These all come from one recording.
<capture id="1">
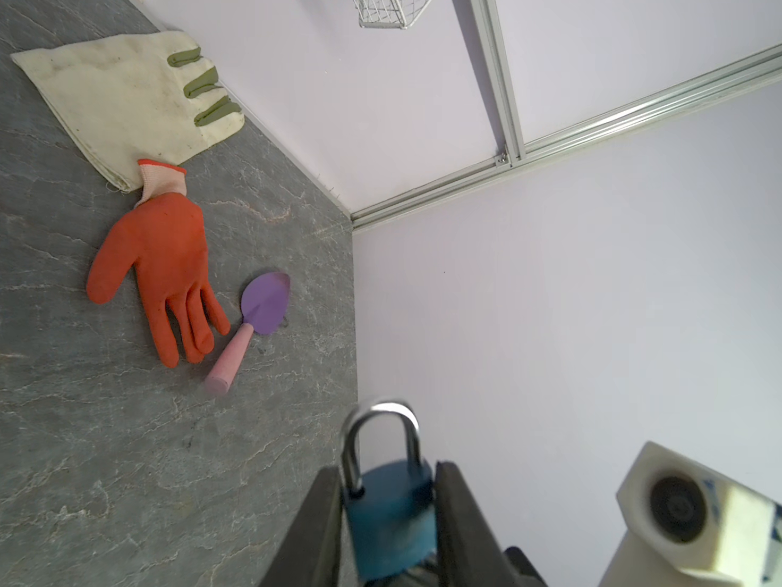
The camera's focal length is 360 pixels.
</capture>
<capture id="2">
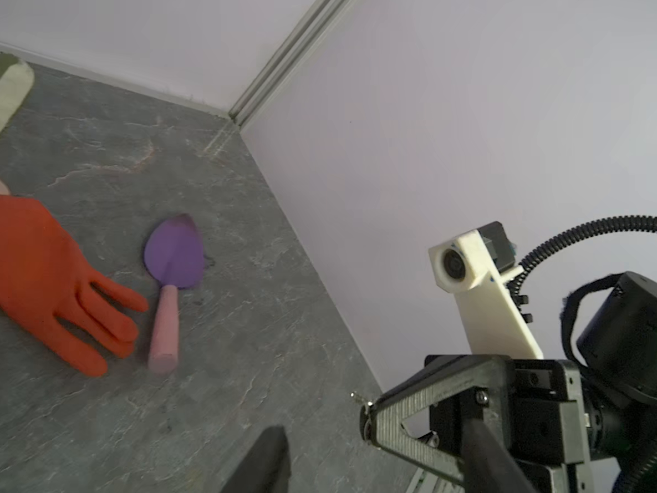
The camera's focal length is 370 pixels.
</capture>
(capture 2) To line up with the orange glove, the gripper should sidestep left.
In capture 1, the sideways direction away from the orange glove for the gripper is right.
